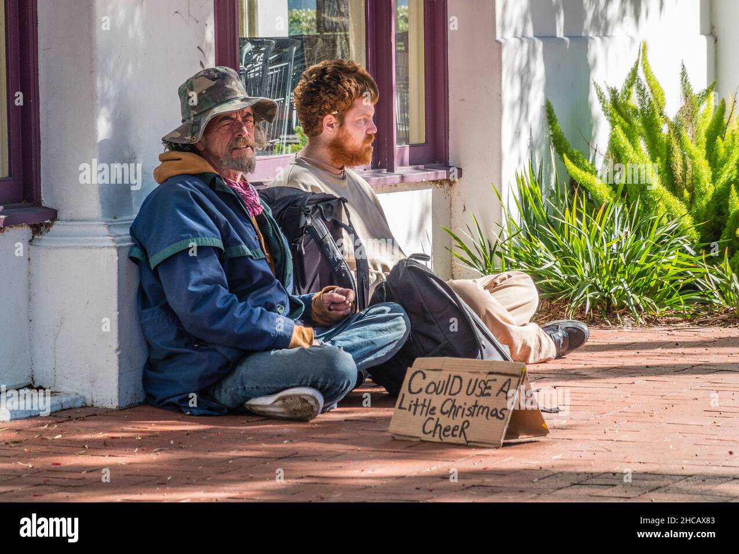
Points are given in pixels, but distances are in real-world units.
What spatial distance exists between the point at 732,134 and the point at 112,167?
17.8ft

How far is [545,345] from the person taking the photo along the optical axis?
6.55 meters

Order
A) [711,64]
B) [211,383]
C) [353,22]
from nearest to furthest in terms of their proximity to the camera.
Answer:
[211,383] < [353,22] < [711,64]

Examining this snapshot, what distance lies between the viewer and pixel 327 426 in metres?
5.07

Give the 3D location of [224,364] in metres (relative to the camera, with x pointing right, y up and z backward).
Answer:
(-0.63, -0.38, -5.16)

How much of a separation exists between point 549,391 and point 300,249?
139 cm

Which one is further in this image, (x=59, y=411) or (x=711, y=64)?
(x=711, y=64)

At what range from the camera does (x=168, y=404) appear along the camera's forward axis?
213 inches

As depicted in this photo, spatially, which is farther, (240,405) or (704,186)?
(704,186)

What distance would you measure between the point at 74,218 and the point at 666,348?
11.6ft

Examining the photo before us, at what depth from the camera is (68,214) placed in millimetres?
5482

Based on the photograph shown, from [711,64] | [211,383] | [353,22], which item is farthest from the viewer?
[711,64]

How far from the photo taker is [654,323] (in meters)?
7.94

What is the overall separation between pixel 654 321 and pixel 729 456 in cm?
355

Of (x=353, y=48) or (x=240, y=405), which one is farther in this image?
(x=353, y=48)

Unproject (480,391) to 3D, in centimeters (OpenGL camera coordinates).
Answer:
(44, -45, -468)

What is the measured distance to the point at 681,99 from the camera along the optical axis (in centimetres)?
958

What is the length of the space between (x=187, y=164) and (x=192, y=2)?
104cm

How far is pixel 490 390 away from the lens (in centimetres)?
466

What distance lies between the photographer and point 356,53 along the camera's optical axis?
25.8ft

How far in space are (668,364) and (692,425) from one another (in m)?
1.50

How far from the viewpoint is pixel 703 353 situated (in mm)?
6839

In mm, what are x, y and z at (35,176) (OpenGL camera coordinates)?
(-1555, 468, -5529)
